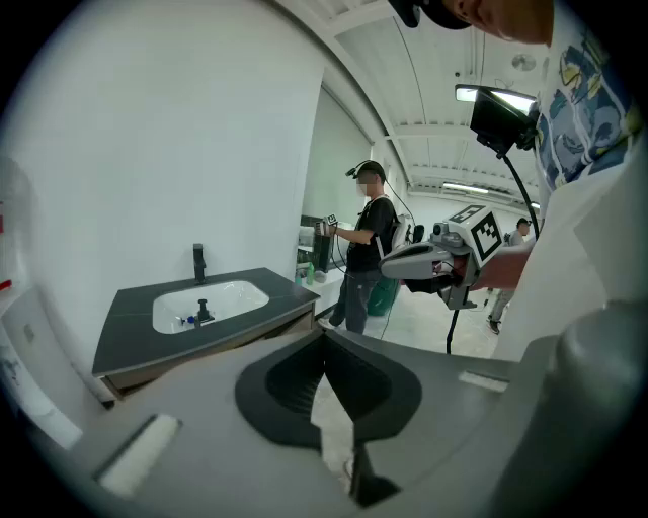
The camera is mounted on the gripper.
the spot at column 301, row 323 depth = 0.60 meters.
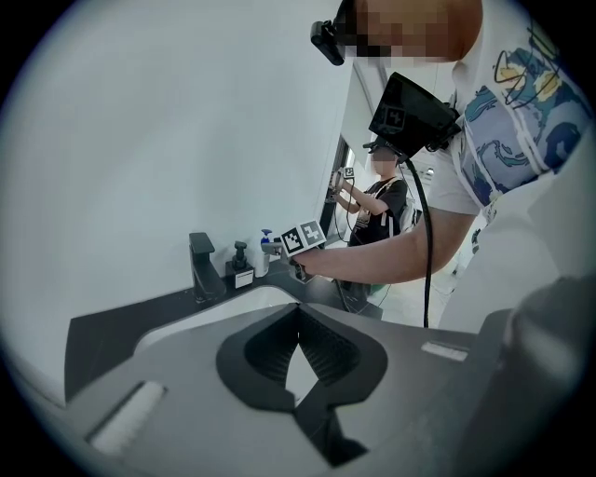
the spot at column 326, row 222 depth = 1.54 meters.
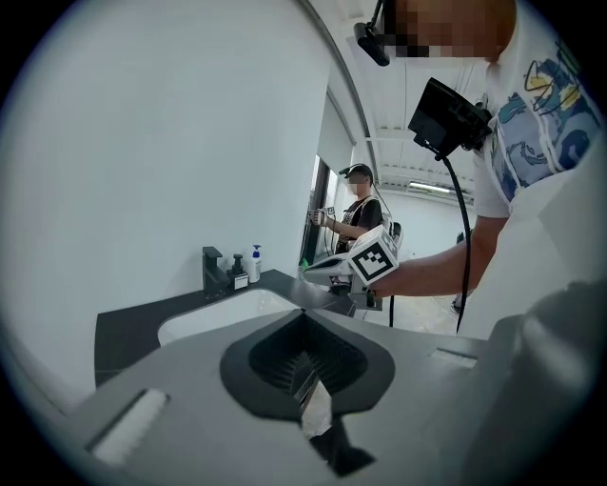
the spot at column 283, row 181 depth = 0.72 meters.
